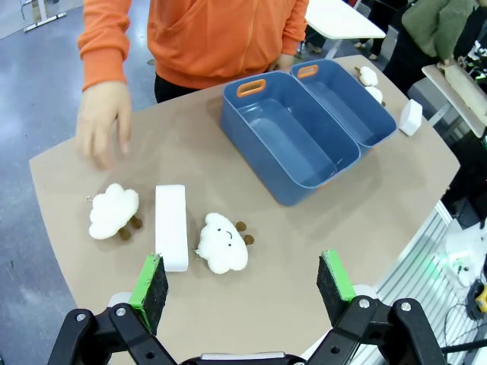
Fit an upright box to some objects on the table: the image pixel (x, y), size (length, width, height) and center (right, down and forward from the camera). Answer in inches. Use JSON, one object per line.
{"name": "white cloud plush toy", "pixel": [112, 210], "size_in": [4.2, 2.7, 1.4], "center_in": [-9.0, 2.0, 17.3]}
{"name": "blue plastic bin", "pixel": [289, 141], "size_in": [11.2, 8.4, 3.7], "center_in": [3.5, -4.2, 23.0]}

